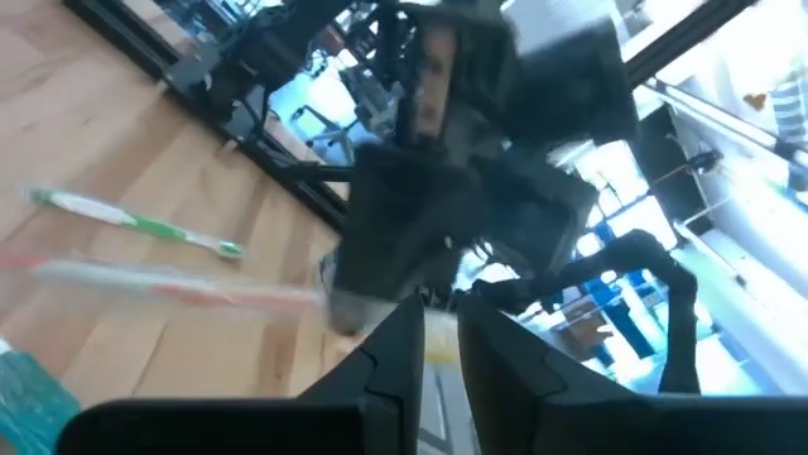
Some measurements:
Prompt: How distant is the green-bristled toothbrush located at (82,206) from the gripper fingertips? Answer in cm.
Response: About 36.5 centimeters.

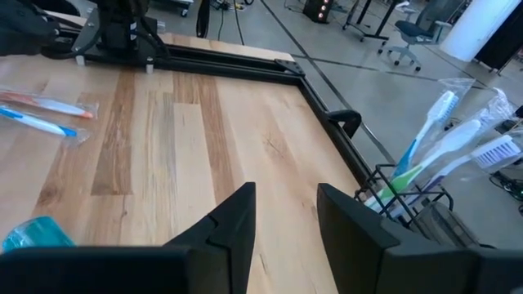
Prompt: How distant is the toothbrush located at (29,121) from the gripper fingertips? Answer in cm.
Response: About 36.4 centimeters.

